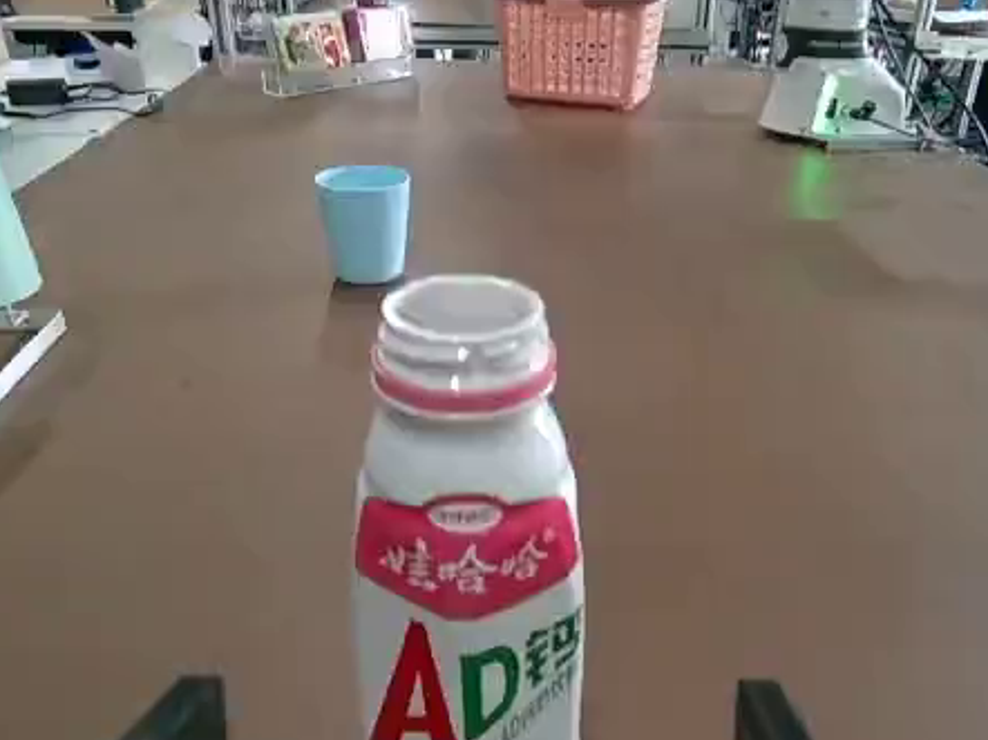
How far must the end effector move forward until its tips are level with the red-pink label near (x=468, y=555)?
0.036 m
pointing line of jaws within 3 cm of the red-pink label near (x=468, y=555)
Yes
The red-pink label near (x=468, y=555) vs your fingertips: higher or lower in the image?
Higher
